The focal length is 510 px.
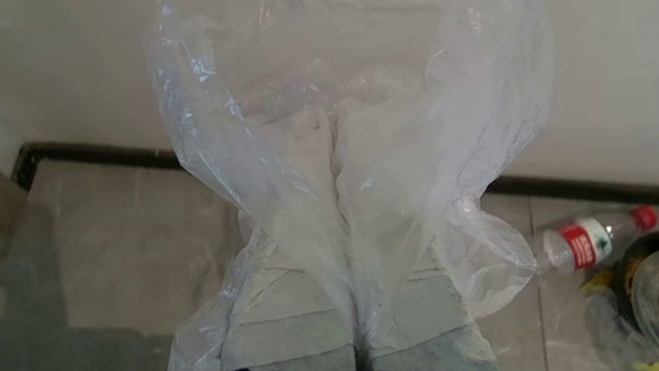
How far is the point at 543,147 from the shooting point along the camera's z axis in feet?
2.348

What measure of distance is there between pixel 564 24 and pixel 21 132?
77.4cm

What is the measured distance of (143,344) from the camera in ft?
2.325

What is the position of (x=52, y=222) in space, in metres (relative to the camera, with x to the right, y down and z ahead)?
(-0.445, 0.061, 0.785)

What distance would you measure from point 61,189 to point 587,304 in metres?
0.816

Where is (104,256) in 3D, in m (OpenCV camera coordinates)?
(-0.347, 0.109, 0.763)

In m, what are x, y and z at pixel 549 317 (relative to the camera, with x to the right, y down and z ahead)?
(0.298, 0.179, 0.731)

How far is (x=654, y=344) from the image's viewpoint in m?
0.666

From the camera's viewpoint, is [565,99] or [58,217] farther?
[58,217]

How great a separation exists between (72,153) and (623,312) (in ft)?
2.778

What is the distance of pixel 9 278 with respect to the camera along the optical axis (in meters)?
0.746

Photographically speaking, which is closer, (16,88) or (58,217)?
(16,88)

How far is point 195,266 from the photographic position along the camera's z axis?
75.8 cm

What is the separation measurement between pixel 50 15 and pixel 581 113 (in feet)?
2.046

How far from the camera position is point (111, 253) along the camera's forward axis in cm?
76.4

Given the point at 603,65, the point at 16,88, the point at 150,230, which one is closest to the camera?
the point at 603,65

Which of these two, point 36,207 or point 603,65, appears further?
point 36,207

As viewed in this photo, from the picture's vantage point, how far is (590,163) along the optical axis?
74.4cm

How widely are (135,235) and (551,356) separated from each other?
61.6 centimetres

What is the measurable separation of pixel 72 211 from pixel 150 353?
267 mm

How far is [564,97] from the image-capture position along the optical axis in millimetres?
606

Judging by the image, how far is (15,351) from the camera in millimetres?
701

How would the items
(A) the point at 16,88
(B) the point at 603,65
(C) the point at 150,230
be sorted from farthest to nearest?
(C) the point at 150,230
(A) the point at 16,88
(B) the point at 603,65
